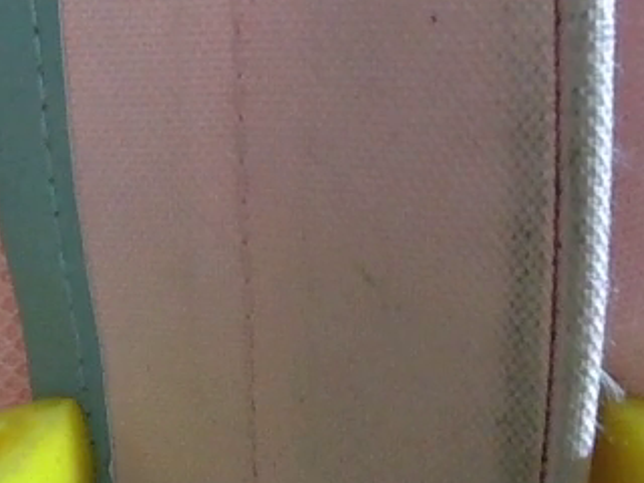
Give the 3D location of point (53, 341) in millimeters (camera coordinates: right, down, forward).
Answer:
(-29, 10, 86)

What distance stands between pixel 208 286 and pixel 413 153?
1.04 inches

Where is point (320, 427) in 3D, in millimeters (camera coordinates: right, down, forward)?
(0, 20, 91)

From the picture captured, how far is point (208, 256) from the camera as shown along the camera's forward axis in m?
0.086

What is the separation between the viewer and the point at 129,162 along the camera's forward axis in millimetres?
81

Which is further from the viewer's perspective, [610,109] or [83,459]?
[83,459]

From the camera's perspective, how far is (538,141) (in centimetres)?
7.5

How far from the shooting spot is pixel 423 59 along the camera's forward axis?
0.076 m

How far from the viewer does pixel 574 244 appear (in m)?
0.076

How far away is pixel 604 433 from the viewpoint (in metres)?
0.088

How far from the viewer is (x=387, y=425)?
0.293 feet

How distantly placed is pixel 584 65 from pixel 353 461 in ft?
0.163

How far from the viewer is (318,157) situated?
0.082 metres

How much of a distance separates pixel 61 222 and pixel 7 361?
0.061 feet

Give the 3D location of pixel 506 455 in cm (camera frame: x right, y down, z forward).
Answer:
(1.9, 2.2, 8.5)

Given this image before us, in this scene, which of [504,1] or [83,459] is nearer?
[504,1]

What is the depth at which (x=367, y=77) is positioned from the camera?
7.9cm
